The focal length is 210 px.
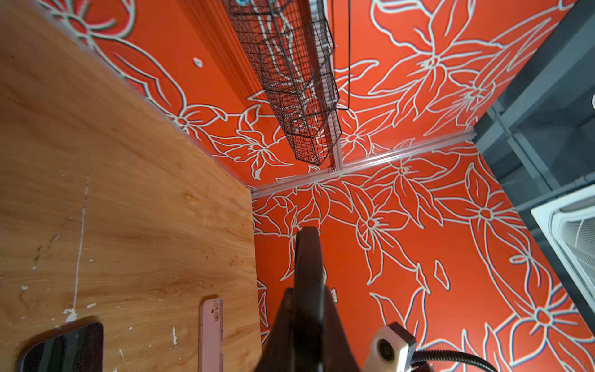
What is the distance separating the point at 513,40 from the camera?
0.501m

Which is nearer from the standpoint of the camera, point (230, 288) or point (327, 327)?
point (327, 327)

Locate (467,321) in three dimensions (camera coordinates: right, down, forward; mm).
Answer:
(502, 407, 635)

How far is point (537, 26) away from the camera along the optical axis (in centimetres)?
48.2

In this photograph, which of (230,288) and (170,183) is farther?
(230,288)

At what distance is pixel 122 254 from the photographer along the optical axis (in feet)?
1.057

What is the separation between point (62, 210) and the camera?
0.265 metres

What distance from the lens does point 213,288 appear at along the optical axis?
50.8cm

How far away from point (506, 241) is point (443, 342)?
1.210ft

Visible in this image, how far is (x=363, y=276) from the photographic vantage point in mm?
746

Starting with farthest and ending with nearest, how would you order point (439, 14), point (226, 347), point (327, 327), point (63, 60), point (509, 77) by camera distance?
point (509, 77) > point (226, 347) > point (439, 14) > point (63, 60) > point (327, 327)

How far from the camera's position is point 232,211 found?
69.4 centimetres

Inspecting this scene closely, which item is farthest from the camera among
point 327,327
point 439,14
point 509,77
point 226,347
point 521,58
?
point 509,77

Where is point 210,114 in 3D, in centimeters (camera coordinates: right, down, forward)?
(-24.1, -15.8, 54.7)

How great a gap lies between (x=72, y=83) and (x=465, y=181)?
1079 millimetres

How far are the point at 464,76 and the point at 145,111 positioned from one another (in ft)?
2.624

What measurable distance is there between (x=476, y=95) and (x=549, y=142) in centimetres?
246.2

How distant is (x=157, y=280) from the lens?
14.56 inches

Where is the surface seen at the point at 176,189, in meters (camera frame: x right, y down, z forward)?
(-0.283, 0.022, 0.466)

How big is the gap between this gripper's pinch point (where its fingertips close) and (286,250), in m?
0.782

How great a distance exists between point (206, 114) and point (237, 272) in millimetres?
435

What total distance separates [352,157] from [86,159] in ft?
2.502

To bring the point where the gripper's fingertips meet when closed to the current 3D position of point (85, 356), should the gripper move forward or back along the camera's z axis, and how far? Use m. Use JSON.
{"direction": "forward", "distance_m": 0.153}

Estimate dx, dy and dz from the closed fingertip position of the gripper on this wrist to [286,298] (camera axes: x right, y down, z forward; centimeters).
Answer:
(-0.6, -0.6, -1.1)

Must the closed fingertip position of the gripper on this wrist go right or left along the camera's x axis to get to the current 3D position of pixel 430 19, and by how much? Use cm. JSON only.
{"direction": "right", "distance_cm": 26.2}

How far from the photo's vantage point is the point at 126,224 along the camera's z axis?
0.339 metres

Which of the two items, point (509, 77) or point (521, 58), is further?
point (509, 77)
